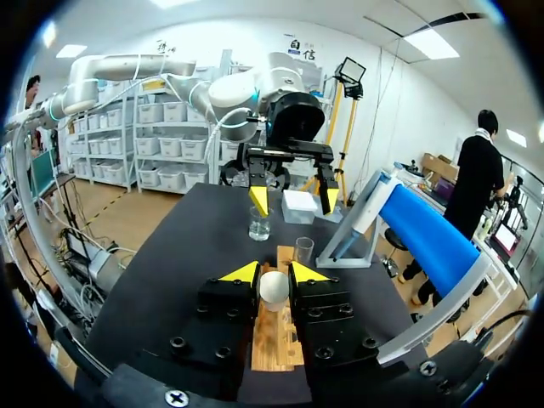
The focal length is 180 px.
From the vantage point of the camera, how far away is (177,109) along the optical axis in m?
1.58

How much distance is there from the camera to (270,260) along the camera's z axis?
1.417ft

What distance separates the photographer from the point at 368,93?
1.96 meters

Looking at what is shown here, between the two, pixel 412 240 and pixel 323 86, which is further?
pixel 323 86

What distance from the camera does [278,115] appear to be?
215mm

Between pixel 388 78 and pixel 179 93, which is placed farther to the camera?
pixel 388 78

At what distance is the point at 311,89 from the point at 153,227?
8.015ft

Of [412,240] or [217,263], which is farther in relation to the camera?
[217,263]

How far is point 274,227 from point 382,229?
1.91m

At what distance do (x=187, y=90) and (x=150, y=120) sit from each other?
5.601ft

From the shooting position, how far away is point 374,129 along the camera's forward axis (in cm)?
218.9

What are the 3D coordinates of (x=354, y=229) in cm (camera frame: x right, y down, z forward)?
(14.5, 5.6, 30.3)

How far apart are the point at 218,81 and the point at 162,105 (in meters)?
1.94

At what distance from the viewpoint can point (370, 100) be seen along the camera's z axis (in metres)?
2.00

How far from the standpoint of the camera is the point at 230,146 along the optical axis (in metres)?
1.78

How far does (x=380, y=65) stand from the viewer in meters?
1.74

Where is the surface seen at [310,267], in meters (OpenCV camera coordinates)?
(0.089, 0.174, 0.425)

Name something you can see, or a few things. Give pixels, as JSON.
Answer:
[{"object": "white stopper", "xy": [274, 288]}]
